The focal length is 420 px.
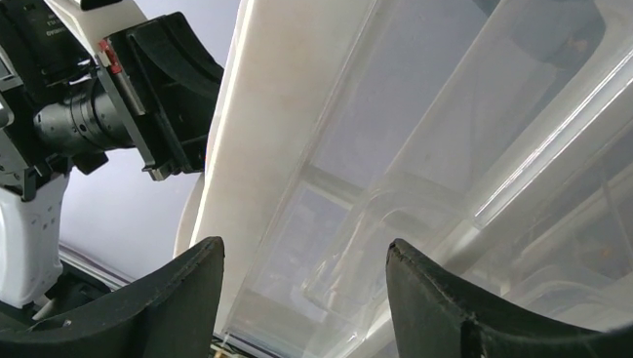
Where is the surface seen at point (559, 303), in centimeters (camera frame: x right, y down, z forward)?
(8.5, 4.4, 14.6)

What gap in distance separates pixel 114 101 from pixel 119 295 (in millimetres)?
213

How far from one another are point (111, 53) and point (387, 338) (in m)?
0.228

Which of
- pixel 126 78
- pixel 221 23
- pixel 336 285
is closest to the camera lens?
pixel 336 285

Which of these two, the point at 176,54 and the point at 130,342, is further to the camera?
the point at 176,54

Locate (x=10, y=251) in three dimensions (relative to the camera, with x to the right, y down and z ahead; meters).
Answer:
(-0.306, 0.072, 0.410)

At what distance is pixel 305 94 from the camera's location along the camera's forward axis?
0.400ft

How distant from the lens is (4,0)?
0.940ft

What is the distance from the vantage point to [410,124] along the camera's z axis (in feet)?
0.430

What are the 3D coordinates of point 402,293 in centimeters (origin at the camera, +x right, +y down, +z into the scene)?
(2.5, 3.3, 12.2)

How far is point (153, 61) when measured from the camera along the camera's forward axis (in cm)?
26.6

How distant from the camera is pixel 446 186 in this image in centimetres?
13.6

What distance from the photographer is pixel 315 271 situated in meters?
0.172

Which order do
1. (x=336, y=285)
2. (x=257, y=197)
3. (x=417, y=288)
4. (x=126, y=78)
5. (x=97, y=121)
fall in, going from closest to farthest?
(x=417, y=288)
(x=257, y=197)
(x=336, y=285)
(x=126, y=78)
(x=97, y=121)

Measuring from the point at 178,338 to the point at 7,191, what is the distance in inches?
14.10

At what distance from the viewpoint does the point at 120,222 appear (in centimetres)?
81.7

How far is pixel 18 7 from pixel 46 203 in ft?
0.619

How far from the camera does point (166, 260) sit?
2.748ft

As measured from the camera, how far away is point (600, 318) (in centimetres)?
14.4

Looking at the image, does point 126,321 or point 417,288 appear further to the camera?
point 417,288

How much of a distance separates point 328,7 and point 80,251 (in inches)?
36.72

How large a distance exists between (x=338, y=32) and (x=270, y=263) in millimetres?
103
